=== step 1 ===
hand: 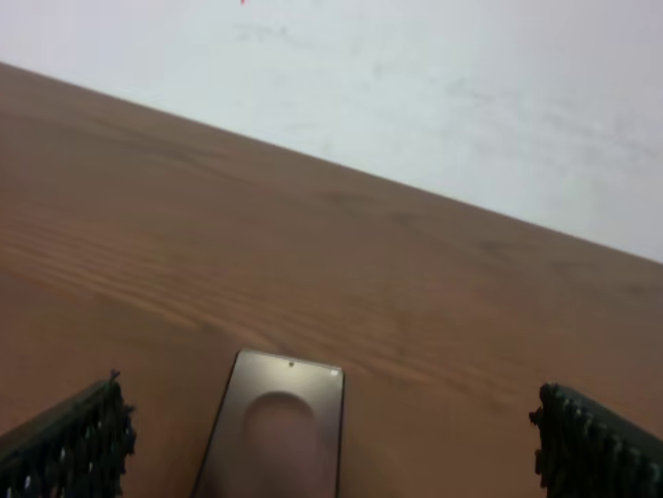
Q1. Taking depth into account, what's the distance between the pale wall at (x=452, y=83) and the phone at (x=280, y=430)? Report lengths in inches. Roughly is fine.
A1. Best guess: 17 inches.

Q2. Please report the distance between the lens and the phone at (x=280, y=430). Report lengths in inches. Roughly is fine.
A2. 11 inches.

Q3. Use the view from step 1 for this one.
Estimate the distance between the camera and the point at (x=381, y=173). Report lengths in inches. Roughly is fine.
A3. I'd say 24 inches.

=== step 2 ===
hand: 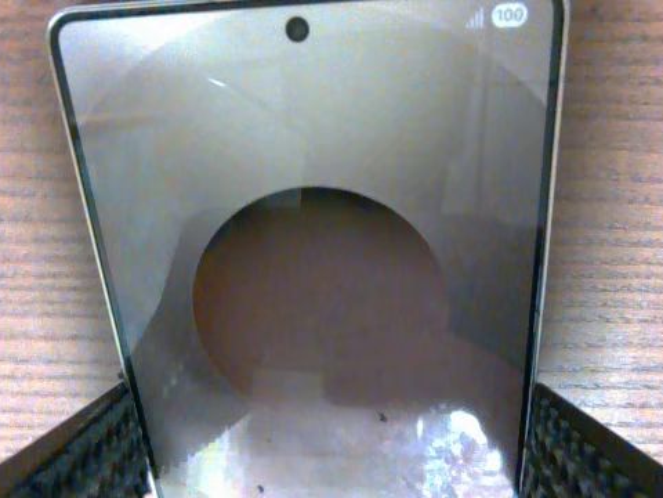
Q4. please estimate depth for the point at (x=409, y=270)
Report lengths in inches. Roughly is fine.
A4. Somewhere near 3 inches.

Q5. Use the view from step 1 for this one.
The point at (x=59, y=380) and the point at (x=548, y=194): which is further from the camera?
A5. The point at (x=548, y=194) is further.

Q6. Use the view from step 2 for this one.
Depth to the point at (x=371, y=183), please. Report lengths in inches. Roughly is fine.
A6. Estimated at 3 inches.

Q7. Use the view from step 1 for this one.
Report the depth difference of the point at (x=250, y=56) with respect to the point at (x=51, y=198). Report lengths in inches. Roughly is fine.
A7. 6 inches farther.

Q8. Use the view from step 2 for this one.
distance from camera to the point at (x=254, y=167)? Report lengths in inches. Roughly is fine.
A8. It's about 3 inches away.

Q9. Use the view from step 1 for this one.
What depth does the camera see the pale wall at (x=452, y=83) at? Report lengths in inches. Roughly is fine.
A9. About 21 inches.

